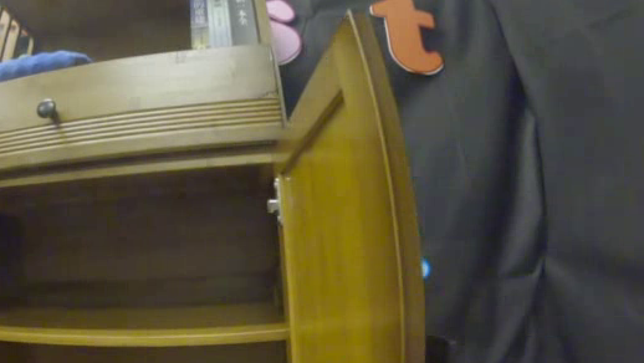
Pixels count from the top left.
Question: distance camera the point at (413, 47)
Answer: 98.4 centimeters

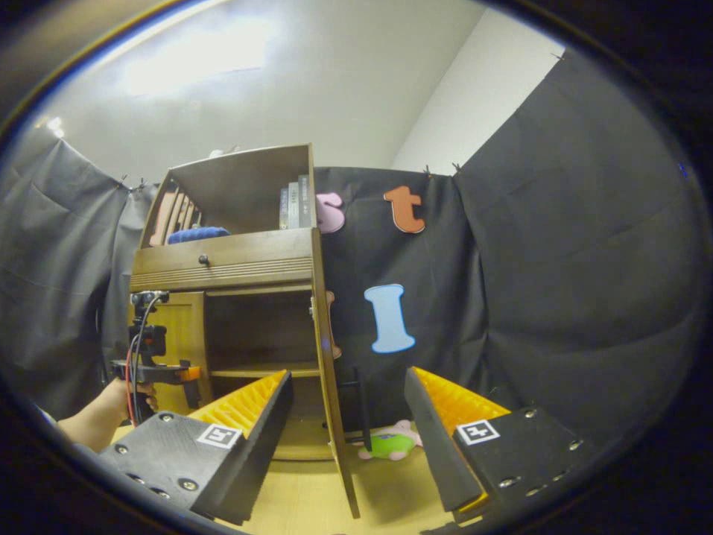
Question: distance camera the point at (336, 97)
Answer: 149.4 centimeters

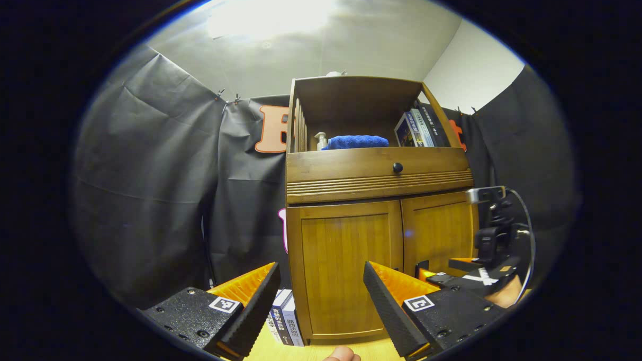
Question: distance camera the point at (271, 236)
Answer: 70.4 centimeters

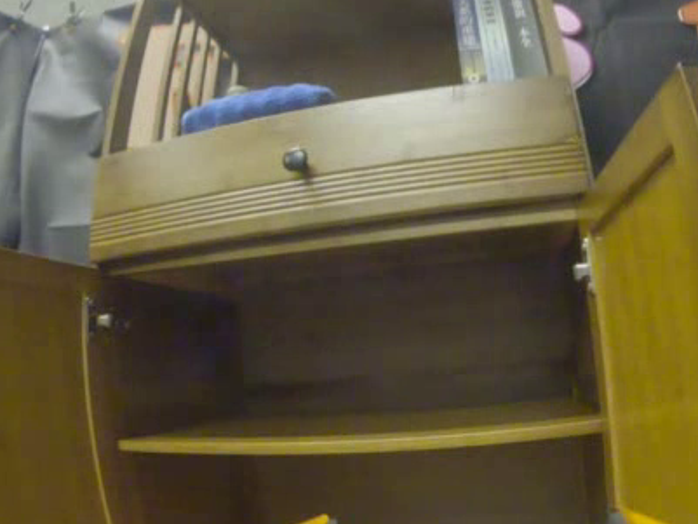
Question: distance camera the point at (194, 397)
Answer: 76.4 centimeters

